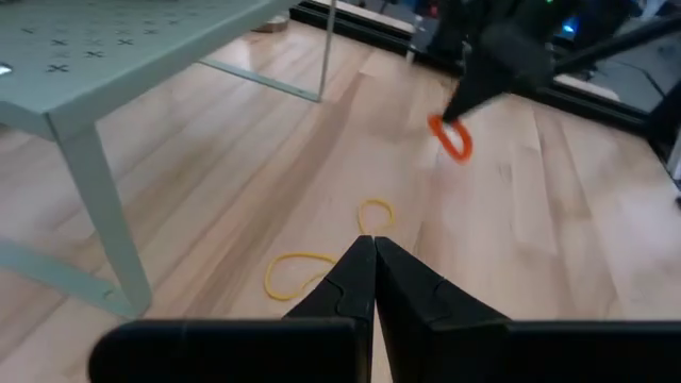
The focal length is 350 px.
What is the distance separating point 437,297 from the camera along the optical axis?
66 mm

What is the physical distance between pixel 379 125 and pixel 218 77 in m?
0.212

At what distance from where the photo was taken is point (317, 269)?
265mm

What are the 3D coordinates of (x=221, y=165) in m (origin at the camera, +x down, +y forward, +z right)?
(-0.028, 0.324, -0.114)

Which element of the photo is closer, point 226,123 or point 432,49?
point 226,123

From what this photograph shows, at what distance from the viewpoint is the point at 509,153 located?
1.453 ft

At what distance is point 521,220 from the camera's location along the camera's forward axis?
35.3cm

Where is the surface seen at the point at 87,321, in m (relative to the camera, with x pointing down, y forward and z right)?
(0.077, 0.207, -0.155)

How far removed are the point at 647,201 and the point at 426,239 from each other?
33.3cm

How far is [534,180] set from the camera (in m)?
0.411

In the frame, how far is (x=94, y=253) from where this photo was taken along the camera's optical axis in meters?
0.238

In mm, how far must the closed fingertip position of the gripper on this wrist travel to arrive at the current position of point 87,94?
115

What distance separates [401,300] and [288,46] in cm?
54.1

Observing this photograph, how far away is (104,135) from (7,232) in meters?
0.119

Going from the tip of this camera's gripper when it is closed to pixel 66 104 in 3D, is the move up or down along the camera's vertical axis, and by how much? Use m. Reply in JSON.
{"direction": "up", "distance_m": 0.049}

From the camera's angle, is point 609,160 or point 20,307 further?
point 609,160

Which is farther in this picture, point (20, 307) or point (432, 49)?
point (432, 49)

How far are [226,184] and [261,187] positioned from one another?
31 mm

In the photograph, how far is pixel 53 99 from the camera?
4.45 inches

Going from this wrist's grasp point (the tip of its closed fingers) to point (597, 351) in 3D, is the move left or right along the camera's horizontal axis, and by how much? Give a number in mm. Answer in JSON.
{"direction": "right", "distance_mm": 16}

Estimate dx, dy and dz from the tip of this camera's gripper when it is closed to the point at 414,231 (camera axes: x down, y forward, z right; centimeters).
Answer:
(1.4, 20.4, 5.4)

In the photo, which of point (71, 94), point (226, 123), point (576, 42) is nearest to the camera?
point (71, 94)

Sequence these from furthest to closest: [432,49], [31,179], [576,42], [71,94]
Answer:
[576,42] → [432,49] → [31,179] → [71,94]

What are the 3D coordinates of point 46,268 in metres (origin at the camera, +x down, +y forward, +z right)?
(0.049, 0.224, -0.195)

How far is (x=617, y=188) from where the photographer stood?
0.436 metres

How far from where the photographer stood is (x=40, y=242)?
0.775 ft

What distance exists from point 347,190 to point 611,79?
3932 millimetres
